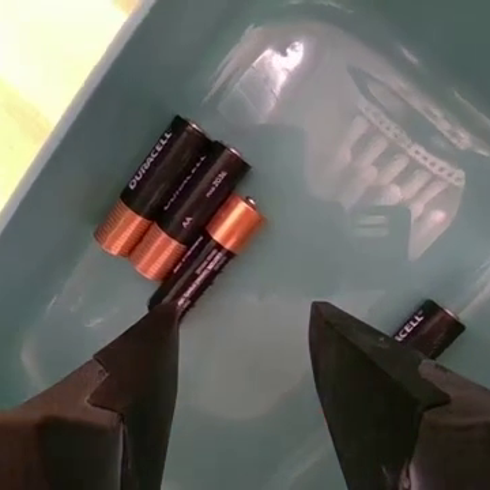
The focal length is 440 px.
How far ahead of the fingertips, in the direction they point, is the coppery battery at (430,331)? 26 mm.
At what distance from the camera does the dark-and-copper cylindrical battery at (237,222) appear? Somewhere near 139 mm.
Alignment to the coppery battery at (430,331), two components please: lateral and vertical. 63 mm to the right and 18 mm down, then it's aligned.
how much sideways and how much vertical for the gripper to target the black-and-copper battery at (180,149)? 16 mm to the left and 37 mm up in the end effector's frame.
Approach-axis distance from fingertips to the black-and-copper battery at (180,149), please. Still 44 mm.
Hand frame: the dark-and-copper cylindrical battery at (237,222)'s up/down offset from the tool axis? Roughly 15 mm up.
